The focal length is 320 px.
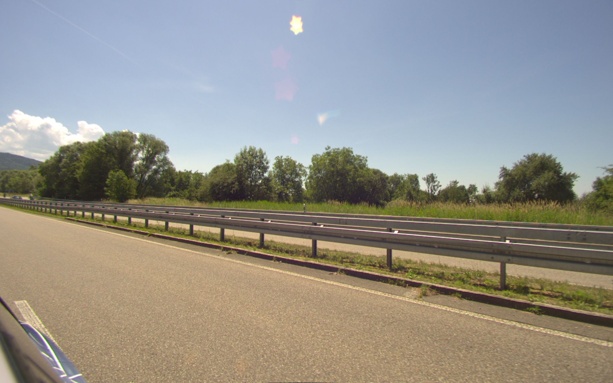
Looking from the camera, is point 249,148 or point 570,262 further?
point 249,148

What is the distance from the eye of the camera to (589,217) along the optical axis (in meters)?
16.0

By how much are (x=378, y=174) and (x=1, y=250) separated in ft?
174

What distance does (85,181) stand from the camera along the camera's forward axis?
7064 centimetres

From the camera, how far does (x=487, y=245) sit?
4.92 metres

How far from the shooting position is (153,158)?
78.4 metres

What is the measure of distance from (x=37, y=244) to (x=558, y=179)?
6491 cm

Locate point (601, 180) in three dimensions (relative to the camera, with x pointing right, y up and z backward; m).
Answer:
(60.37, 1.99, -64.11)

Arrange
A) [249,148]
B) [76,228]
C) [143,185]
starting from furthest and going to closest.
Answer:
[143,185]
[249,148]
[76,228]

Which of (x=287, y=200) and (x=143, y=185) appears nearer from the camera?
(x=287, y=200)

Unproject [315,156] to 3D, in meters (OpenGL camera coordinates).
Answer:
(2.71, 6.33, -61.32)

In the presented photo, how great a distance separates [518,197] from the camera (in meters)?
54.0

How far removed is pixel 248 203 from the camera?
40855 mm

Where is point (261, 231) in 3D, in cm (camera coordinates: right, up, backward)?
(-108, -107, -851)

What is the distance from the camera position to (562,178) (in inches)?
2164

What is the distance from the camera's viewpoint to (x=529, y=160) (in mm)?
60711

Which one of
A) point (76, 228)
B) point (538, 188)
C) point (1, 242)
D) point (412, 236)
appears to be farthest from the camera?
point (538, 188)

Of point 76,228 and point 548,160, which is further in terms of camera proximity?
point 548,160

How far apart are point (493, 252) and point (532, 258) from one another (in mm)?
501

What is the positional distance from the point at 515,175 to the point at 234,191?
48.6 m

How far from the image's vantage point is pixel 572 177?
178 ft

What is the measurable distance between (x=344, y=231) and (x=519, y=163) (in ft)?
216

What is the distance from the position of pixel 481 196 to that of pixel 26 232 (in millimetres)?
42376
